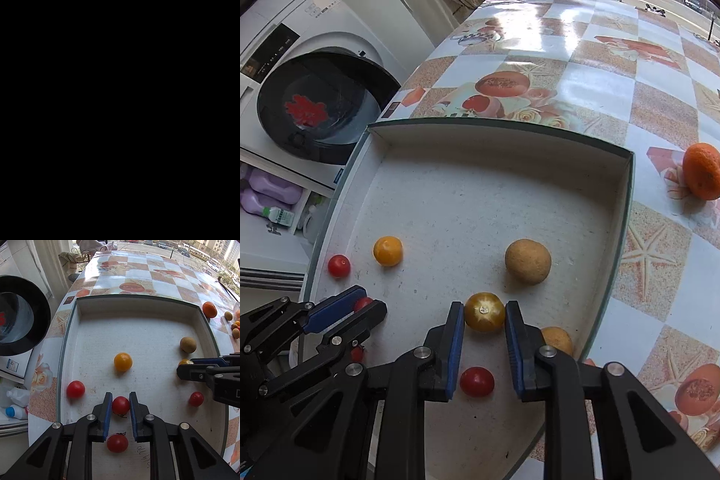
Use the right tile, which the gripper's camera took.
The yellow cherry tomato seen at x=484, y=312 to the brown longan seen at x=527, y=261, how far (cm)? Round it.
Approx. 3 centimetres
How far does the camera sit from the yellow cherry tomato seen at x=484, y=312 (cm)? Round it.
Approx. 11 centimetres
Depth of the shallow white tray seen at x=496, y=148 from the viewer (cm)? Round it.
Approx. 15 centimetres
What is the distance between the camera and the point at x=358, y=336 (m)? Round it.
Approx. 0.12 metres
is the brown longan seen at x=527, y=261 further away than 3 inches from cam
Yes
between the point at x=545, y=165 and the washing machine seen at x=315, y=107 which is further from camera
The washing machine seen at x=315, y=107
